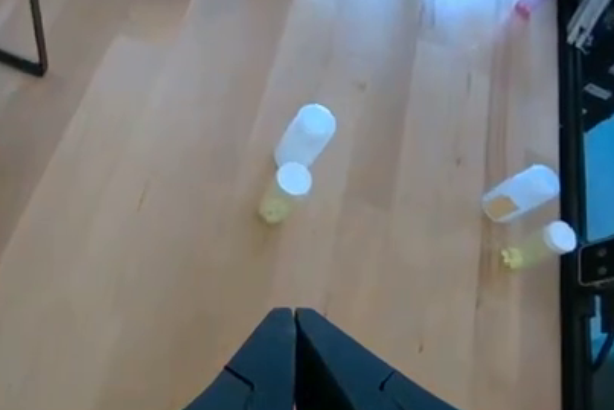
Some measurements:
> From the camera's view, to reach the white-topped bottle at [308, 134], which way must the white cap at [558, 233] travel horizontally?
Left
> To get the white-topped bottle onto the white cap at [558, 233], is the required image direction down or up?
Down
